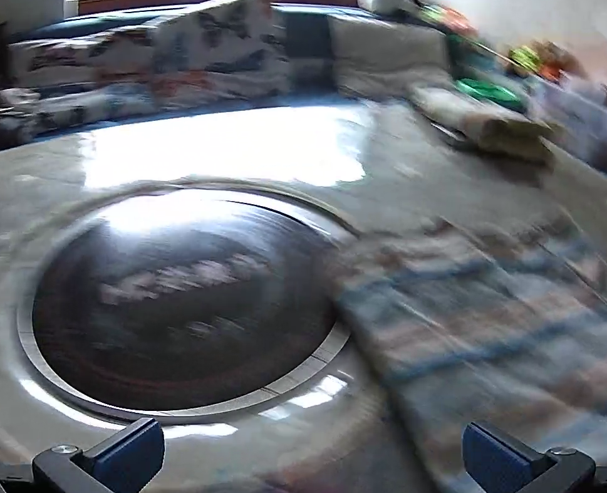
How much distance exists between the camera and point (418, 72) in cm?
214.8

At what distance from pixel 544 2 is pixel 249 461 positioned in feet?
8.294

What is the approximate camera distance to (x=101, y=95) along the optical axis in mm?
1629

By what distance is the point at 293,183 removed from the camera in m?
0.444

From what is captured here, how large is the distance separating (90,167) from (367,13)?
7.276ft

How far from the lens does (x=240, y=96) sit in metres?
1.883

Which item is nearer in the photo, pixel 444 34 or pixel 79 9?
pixel 79 9

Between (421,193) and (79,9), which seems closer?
(421,193)

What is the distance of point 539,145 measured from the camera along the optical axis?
58.1 centimetres

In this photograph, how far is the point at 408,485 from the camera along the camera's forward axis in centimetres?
19.3

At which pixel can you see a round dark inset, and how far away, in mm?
[186,309], 293 mm

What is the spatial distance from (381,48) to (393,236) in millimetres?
2054

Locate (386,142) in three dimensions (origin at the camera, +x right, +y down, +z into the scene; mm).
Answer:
(105, -135, 571)

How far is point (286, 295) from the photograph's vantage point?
0.314 metres

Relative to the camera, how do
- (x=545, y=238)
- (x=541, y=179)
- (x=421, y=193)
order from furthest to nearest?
1. (x=541, y=179)
2. (x=421, y=193)
3. (x=545, y=238)

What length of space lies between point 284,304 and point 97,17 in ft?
6.857

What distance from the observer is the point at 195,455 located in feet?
0.652

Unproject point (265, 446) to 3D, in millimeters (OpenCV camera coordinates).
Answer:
(-19, 96, 205)
